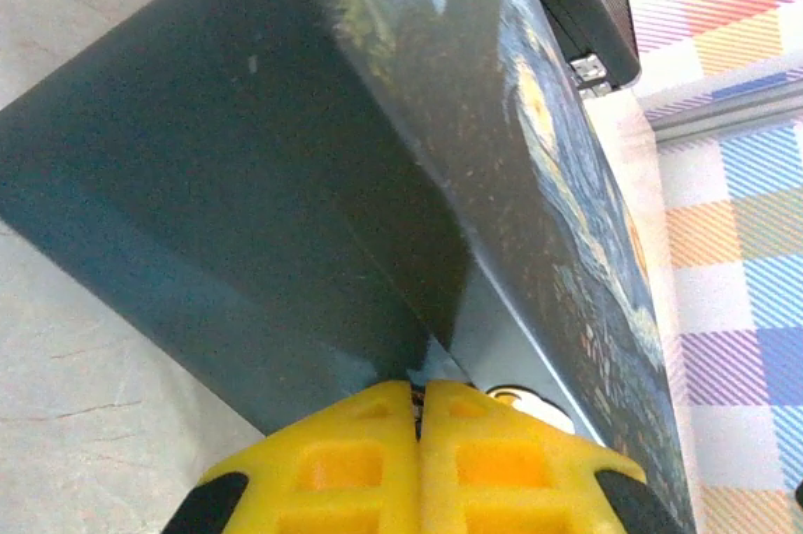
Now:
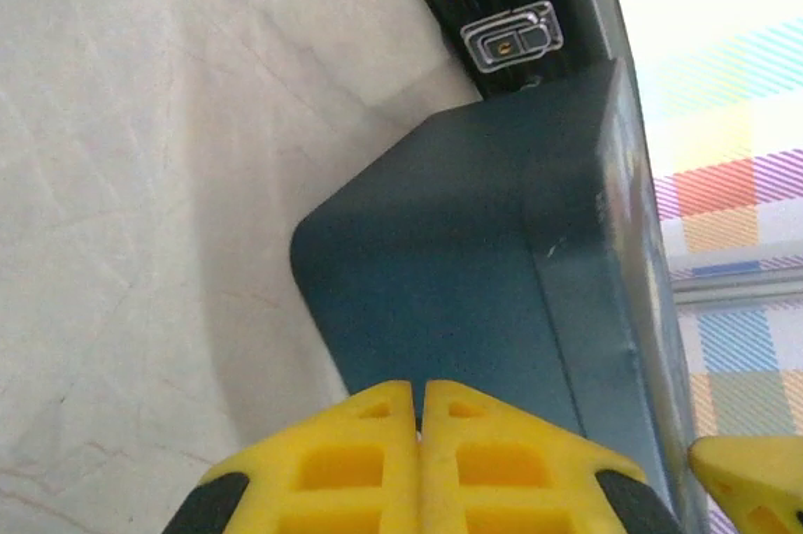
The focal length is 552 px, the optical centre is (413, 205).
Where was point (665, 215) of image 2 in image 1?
[673, 38]
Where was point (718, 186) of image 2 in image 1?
out of view
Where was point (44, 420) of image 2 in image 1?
out of view
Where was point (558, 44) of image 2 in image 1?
out of view
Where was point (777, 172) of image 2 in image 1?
out of view
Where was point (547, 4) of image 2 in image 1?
out of view
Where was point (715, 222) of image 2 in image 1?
[731, 37]
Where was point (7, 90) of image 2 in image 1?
out of view
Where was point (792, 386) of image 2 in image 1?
out of view
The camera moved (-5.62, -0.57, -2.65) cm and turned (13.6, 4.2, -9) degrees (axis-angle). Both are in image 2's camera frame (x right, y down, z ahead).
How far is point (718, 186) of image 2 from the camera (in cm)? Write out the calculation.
In image 1: out of view, so can't triangulate
Depth ≈ 67.0 cm
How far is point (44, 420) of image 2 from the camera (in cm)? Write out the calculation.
In image 1: out of view, so can't triangulate
Depth ≈ 7.8 cm
